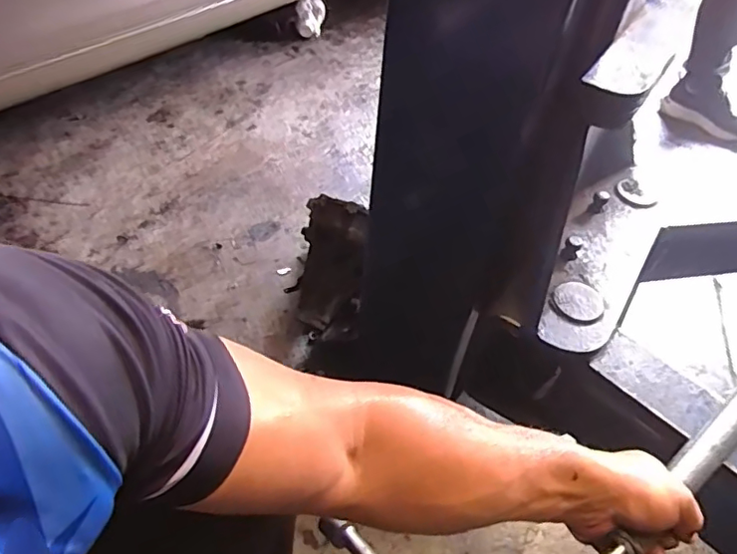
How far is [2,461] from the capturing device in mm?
207

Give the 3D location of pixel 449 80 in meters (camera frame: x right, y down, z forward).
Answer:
(0.082, -0.198, 0.561)

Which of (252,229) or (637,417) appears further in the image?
(252,229)

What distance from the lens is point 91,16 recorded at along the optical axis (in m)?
1.257

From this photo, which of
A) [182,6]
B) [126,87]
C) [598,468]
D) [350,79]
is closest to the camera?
[598,468]

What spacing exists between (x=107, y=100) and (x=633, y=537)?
1.594 m

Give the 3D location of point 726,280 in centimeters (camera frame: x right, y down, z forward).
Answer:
(84.3, 0.8, 131.0)

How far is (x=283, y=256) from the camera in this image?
1.261 m

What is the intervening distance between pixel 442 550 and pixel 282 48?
163.8 centimetres

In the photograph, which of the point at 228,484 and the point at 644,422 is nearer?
the point at 228,484

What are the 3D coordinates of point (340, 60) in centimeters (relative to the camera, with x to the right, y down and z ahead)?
(-9.7, -73.7, 189.2)

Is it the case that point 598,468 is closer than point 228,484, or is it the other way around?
point 228,484

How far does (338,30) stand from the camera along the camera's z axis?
2.054 m

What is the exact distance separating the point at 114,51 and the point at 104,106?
0.214 metres

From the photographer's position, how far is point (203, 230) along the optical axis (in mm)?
1282

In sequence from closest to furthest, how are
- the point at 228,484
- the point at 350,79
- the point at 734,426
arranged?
the point at 228,484
the point at 734,426
the point at 350,79

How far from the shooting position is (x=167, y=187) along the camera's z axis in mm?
1360

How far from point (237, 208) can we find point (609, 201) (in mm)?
866

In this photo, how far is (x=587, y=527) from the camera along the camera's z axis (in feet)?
1.524

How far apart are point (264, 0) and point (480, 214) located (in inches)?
49.66

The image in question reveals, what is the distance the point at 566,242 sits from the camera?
0.676 meters

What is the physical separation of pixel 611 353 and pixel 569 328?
66 millimetres

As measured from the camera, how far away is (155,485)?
272 millimetres
